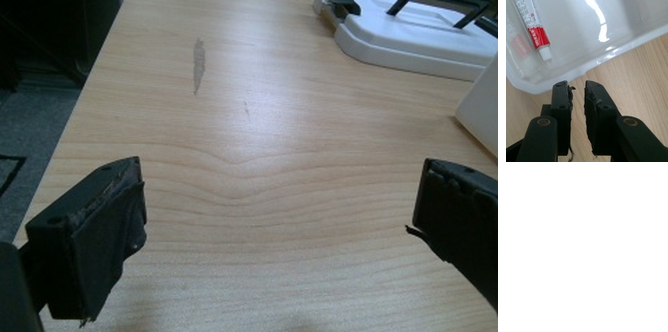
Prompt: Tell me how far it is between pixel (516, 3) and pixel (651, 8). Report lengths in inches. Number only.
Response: 7.2

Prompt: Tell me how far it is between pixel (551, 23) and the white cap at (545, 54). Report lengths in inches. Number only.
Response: 1.8

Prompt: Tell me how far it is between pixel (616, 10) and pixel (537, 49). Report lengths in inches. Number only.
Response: 4.7

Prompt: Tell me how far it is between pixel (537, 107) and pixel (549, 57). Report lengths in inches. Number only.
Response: 3.0

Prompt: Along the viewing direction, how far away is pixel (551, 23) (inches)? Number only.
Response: 9.3

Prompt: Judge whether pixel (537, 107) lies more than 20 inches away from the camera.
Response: no

